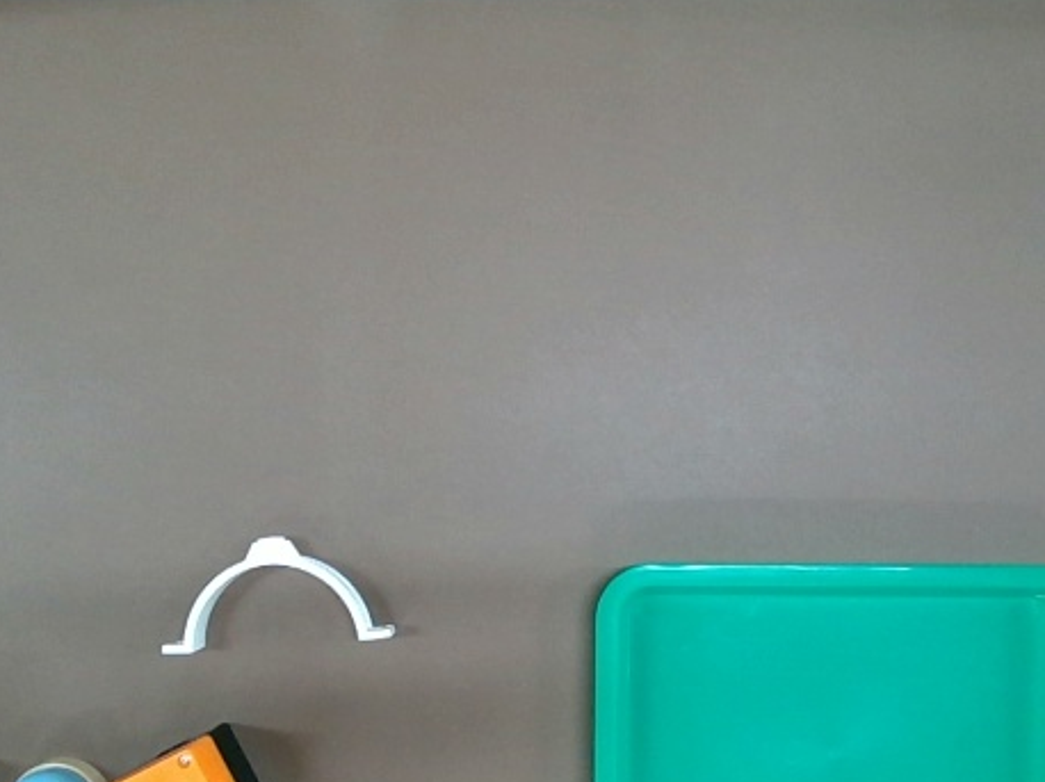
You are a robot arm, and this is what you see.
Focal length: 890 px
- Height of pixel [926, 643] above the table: 0 mm
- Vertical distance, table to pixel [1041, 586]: 24 mm
